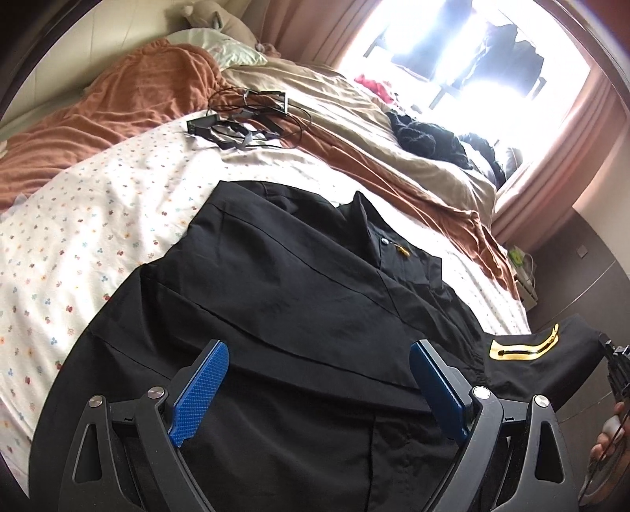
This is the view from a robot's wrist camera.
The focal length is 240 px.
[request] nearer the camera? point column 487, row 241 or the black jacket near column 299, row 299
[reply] the black jacket near column 299, row 299
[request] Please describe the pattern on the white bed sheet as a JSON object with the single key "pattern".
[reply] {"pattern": "small scattered multicoloured motifs"}
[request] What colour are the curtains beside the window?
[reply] The curtains are pink.
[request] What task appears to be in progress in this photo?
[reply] Folding or arranging a garment
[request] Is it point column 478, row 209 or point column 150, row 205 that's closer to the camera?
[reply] point column 150, row 205
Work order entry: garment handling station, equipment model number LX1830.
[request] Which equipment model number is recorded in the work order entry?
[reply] The recorded equipment model number is LX1830.
